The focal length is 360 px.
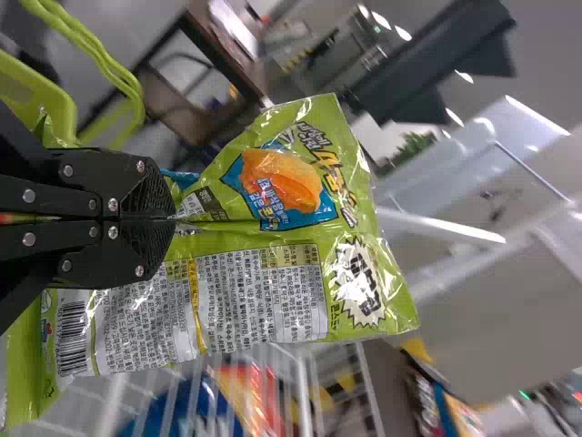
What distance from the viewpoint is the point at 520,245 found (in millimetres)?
385

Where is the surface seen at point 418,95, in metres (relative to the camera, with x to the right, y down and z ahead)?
(0.553, -0.544, 1.597)

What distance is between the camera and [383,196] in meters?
2.216

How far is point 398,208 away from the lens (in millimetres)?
2065

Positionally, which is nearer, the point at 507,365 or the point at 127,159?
the point at 127,159

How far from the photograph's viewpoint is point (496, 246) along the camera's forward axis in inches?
15.25

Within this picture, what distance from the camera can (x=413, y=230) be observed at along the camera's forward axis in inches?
14.34

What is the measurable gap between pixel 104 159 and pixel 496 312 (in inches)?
64.20

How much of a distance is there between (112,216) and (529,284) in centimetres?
161.6

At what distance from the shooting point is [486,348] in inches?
60.66

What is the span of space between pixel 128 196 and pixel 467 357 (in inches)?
70.03

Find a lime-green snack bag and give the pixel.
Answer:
(272, 299)

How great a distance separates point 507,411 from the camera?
6.554ft

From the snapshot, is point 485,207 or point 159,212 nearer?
point 159,212

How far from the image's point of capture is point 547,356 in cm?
159.7

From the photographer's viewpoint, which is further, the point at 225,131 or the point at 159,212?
the point at 225,131

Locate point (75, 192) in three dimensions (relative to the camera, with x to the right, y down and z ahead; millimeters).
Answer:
(-70, -8, 113)

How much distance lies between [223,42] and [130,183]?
1117 millimetres
